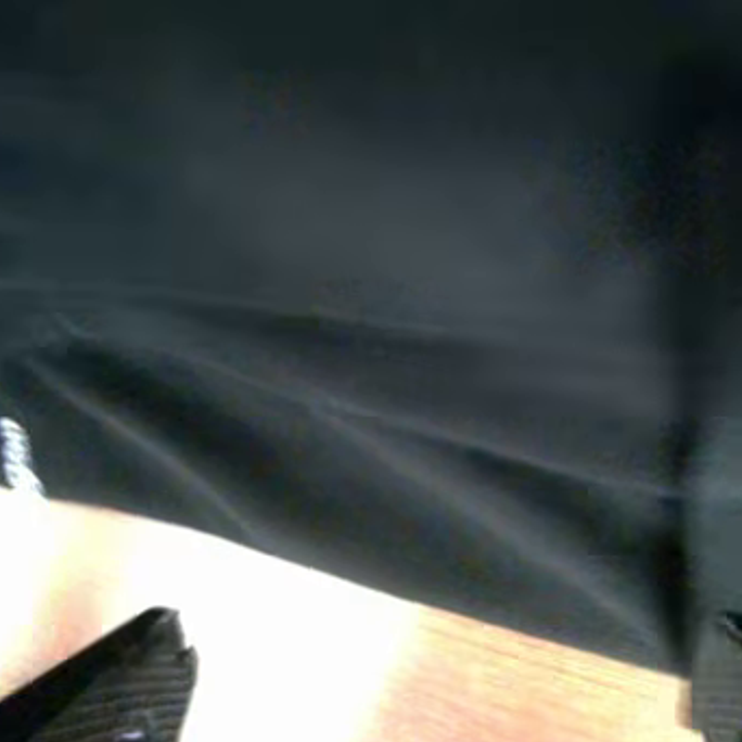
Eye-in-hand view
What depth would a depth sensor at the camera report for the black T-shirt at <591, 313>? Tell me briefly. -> The black T-shirt at <591, 313> sits about 143 mm away.
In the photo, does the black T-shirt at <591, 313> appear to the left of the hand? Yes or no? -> no
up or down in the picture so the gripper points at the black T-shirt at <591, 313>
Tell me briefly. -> Looks like up.
